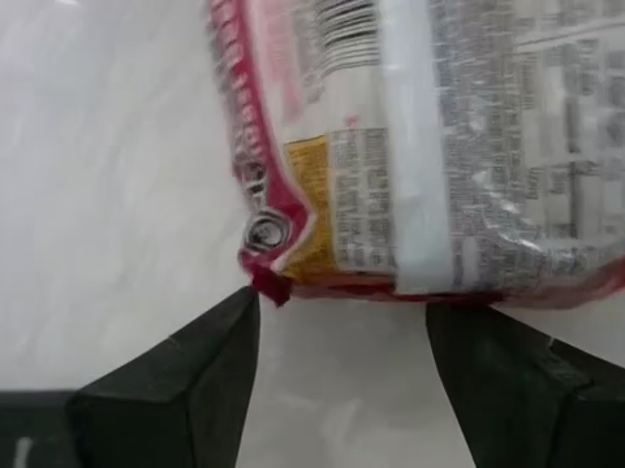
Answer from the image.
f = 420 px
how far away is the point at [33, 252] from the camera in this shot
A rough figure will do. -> approx. 13cm
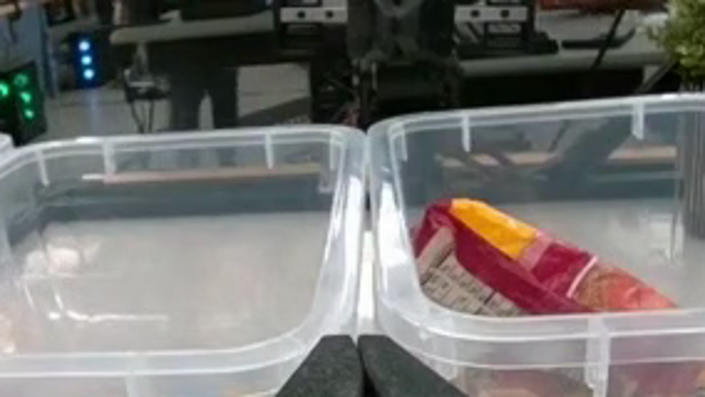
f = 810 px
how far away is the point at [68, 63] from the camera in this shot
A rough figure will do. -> approx. 568cm
